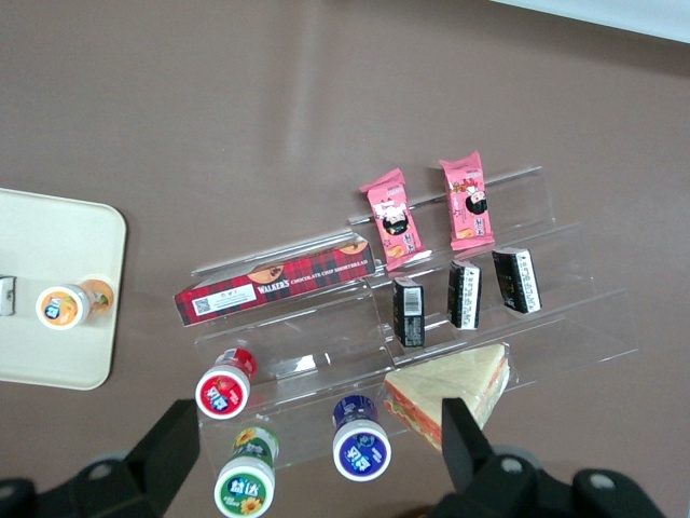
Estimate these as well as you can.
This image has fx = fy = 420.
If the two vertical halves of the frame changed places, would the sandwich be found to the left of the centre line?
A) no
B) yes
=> B
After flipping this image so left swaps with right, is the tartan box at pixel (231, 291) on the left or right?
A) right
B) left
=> A
